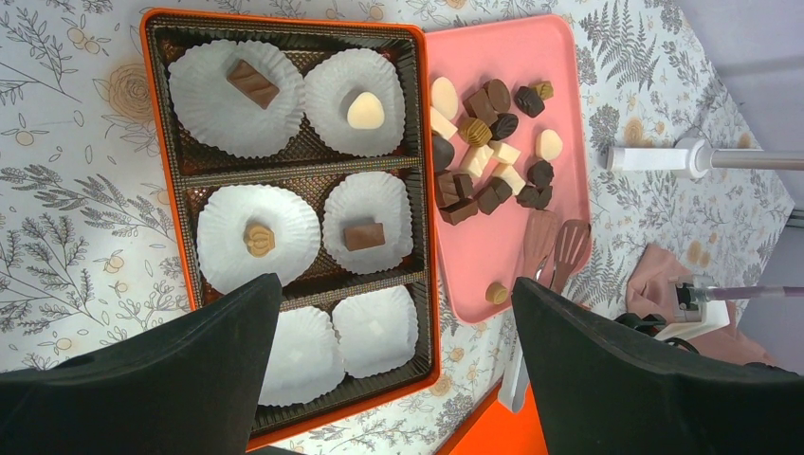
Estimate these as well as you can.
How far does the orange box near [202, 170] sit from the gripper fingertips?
217mm

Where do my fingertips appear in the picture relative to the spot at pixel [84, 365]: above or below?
above

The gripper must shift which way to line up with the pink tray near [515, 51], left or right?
right

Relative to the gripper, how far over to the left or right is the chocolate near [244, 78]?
left by 120mm

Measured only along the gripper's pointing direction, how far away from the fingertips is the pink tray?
344mm

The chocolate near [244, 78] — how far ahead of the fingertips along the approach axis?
206mm

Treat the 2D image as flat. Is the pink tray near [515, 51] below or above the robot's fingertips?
above

